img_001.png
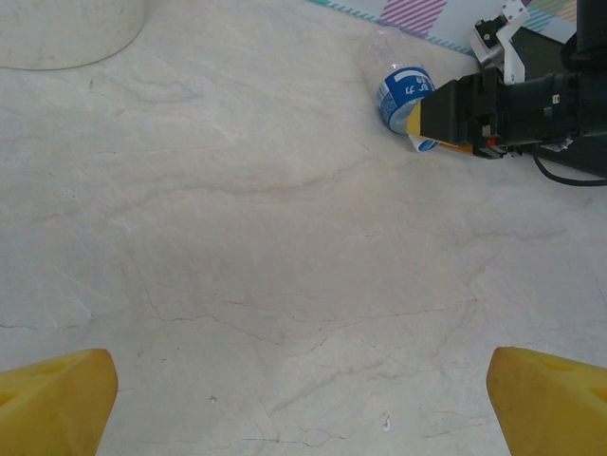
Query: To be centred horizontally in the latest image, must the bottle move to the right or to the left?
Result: Left.
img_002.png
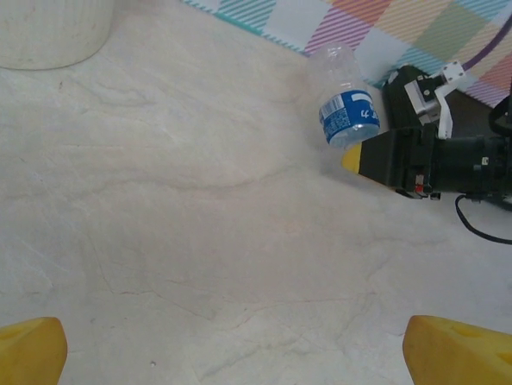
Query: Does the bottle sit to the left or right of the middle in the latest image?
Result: Right.
